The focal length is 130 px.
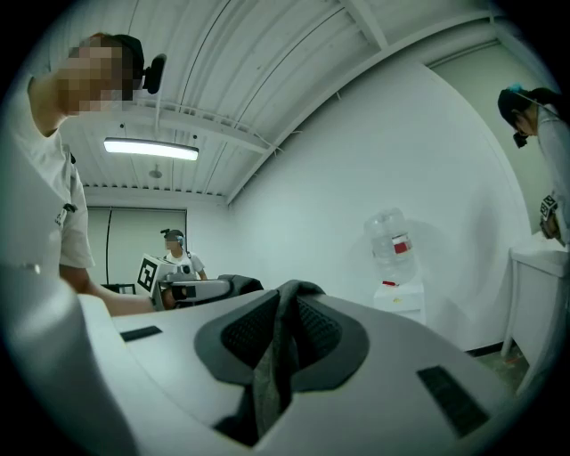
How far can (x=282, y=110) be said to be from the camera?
1.378 meters

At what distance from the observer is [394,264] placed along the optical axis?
0.637 meters

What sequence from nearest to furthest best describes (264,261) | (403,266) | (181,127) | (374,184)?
(403,266) < (374,184) < (181,127) < (264,261)

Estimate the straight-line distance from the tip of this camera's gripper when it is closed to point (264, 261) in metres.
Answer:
2.058

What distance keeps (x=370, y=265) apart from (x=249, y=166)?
226.3 cm

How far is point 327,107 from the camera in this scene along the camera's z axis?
1.246 m

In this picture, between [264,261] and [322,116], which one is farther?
[264,261]

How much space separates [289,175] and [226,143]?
41.53 inches

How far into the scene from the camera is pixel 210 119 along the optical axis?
4.131 feet

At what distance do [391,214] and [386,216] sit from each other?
37mm

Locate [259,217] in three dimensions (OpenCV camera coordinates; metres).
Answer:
(-0.449, -0.097, 2.192)

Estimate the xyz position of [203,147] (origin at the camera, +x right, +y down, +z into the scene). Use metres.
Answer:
(-1.215, -1.116, 1.612)

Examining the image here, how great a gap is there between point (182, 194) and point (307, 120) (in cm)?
281.6

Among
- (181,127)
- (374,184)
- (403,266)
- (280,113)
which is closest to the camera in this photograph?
(403,266)

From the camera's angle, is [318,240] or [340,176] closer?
[340,176]

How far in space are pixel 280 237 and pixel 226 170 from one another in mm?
1617

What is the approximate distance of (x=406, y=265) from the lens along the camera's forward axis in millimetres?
599

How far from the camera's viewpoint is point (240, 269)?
8.883 feet

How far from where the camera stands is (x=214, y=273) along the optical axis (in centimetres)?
255.8

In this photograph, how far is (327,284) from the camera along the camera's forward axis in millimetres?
1259

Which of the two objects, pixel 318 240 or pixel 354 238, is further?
pixel 318 240

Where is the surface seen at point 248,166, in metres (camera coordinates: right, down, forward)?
(-0.666, -1.002, 2.210)

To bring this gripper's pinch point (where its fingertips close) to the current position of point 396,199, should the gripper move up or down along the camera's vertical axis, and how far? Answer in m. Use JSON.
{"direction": "up", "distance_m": 0.239}

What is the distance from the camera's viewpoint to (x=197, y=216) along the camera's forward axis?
261.8 cm

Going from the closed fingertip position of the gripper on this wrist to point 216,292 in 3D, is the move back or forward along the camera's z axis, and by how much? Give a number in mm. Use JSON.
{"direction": "forward", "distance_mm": 75}

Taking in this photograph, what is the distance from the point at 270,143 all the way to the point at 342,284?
6.255 feet

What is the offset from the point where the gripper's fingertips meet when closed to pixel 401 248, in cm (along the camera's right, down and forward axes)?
(66.2, 8.7, 51.2)
